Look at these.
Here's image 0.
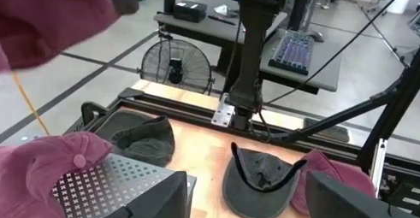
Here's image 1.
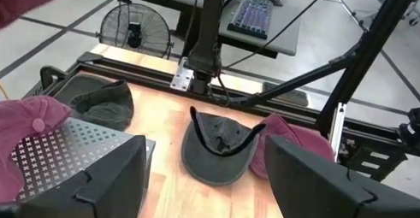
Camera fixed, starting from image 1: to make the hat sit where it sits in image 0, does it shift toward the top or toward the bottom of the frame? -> toward the bottom
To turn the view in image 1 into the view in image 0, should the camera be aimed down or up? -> up
